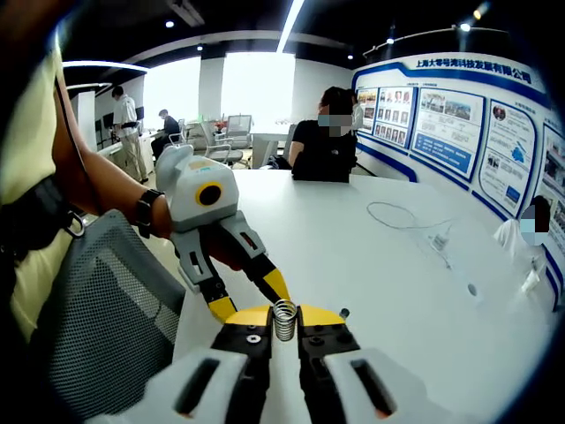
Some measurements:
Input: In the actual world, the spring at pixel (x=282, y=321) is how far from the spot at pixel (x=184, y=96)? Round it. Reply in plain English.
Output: About 506 cm, straight-line.
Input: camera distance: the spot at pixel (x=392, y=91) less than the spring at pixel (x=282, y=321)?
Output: no
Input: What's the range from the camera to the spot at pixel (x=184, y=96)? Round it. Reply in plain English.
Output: Around 332 cm.
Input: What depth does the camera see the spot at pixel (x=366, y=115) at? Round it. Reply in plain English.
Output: 331 cm, roughly.
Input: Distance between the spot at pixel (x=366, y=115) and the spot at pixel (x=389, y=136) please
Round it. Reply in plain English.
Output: Around 99 cm, point to point.
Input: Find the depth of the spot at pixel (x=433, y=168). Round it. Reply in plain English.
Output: Maybe 185 cm.
